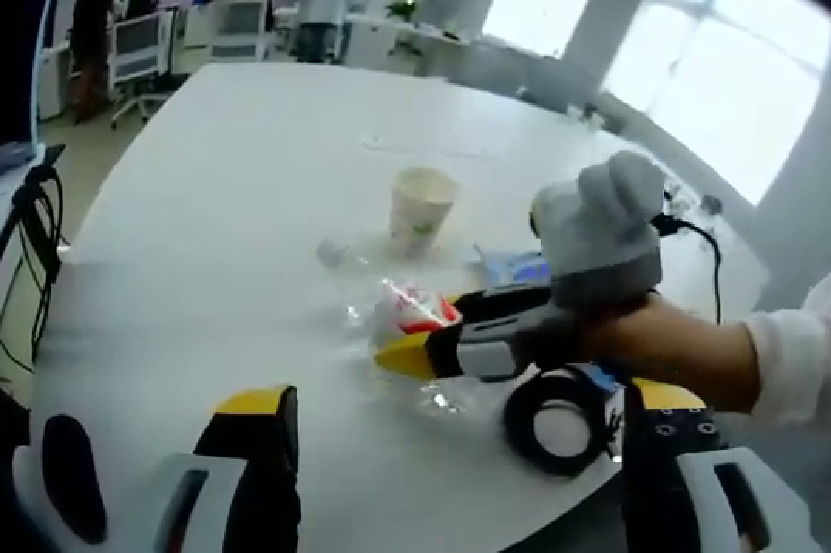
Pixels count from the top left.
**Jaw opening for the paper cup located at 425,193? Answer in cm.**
I'd say 5.6 centimeters.

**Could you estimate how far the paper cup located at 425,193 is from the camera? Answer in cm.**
Estimated at 35.0 centimeters.

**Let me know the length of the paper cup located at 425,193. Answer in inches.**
It measures roughly 3.8 inches.

